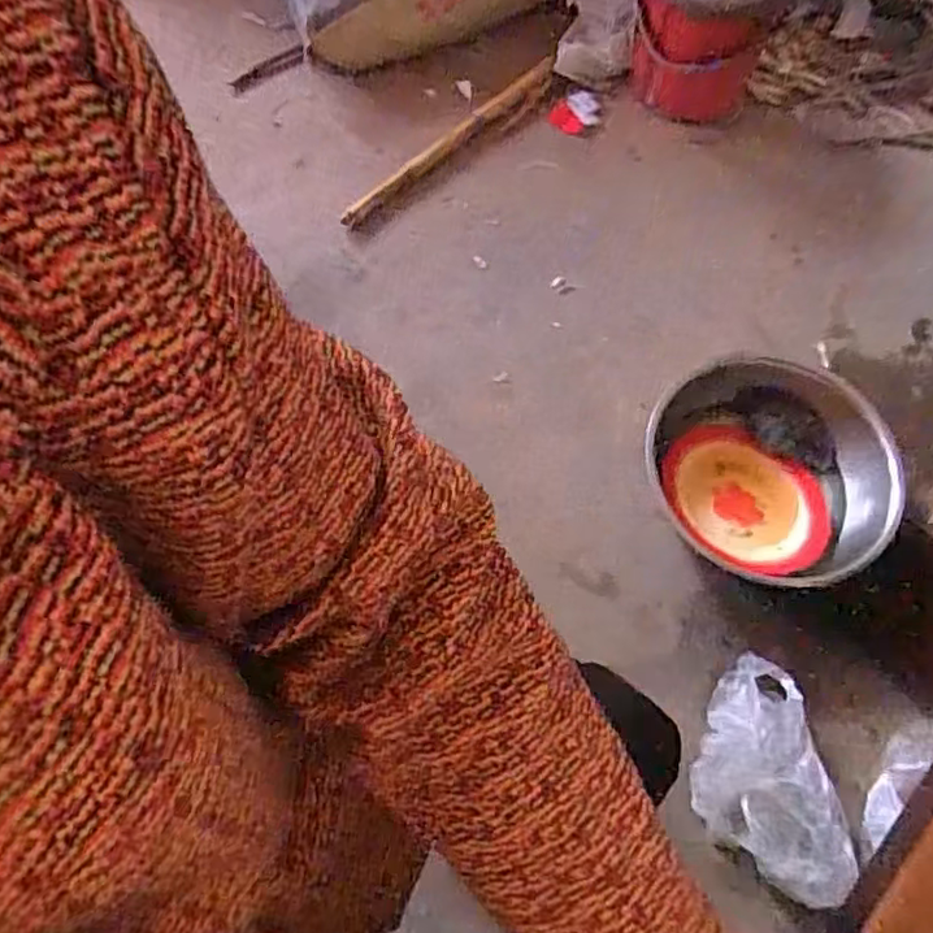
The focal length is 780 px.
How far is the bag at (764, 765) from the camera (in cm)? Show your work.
Opposite edges: (741, 654), (832, 909)
Actual size ≈ 31.5 cm
Size in pixels = √((832 − 741)² + (909 − 654)²) = 271 px
Depth = focal length × actual size / size in pixels = 780 × 31.5 / 271 = 90.7 cm
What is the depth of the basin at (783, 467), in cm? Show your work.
Opposite edges: (648, 472), (905, 472)
Actual size ≈ 34.6 cm
Size in pixels = 905 − 648 = 257 px
Depth = focal length × actual size / size in pixels = 780 × 34.6 / 257 = 105.0 cm
